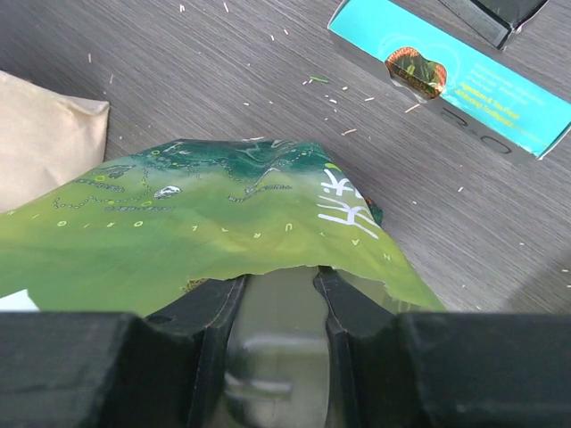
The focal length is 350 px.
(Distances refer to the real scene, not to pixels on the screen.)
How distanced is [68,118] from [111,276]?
1.013 feet

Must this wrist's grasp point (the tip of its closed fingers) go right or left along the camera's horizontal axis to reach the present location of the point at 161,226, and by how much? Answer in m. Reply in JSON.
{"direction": "left", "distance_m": 0.054}

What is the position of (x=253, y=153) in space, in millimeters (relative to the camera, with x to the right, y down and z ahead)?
(-23, -42, 248)

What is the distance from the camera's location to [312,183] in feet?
0.618

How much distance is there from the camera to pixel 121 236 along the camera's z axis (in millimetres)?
152

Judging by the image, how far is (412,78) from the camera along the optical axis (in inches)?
10.39

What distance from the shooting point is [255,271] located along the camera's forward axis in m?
0.119

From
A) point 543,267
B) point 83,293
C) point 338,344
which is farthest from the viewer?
point 543,267

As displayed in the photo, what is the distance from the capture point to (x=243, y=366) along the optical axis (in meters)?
0.080

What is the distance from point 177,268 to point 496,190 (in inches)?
10.69

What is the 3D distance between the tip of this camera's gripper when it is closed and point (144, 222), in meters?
0.066

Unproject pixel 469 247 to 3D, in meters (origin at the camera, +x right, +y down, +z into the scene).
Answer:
(0.157, 0.029, 0.298)

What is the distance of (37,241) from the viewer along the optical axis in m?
0.148

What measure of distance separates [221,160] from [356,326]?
18.0cm

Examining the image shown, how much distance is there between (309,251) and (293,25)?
0.279 meters

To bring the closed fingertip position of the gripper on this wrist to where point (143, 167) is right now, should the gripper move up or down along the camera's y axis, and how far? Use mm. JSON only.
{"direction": "up", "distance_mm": 47}

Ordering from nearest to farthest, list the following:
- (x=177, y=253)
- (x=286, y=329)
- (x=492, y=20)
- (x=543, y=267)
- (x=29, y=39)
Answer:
(x=286, y=329)
(x=177, y=253)
(x=492, y=20)
(x=543, y=267)
(x=29, y=39)

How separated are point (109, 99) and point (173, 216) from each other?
30.1cm

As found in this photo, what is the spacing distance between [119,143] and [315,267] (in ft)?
1.155

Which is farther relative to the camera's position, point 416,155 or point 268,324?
point 416,155

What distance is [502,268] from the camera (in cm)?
29.1

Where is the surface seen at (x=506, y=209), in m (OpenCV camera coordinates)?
(0.183, -0.003, 0.288)

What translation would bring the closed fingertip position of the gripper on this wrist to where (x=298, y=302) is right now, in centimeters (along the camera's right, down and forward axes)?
(0.6, 0.7, -5.0)

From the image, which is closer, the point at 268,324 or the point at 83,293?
the point at 268,324

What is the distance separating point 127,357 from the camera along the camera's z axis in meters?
0.038

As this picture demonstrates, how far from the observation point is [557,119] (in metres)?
0.236

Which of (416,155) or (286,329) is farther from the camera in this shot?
(416,155)
